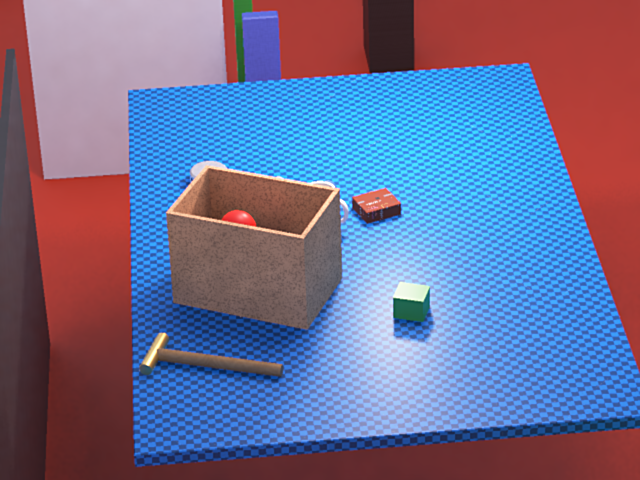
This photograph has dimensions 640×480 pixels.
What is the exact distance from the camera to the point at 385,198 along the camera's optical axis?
467.4 cm

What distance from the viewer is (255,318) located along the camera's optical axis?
434.7cm

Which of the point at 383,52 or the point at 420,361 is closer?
the point at 420,361

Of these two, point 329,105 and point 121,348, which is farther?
point 121,348

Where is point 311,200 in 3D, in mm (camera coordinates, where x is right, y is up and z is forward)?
(-18, 81, 4379)

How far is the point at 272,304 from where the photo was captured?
14.142 ft

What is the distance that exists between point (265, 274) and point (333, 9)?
9.996 ft

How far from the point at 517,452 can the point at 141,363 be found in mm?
1293

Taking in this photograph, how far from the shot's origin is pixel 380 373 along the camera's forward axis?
13.704 ft

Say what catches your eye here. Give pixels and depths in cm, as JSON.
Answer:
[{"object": "box", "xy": [376, 205], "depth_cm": 465.1}]

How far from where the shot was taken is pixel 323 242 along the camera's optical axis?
14.140ft

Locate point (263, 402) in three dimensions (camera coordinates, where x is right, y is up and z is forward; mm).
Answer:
(-109, -315, 4109)

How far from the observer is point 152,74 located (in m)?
6.142

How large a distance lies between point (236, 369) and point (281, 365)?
0.300 feet

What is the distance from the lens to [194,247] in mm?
4309

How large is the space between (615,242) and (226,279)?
6.218 ft

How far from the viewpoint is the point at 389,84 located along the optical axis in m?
5.178

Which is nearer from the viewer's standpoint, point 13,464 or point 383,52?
point 13,464
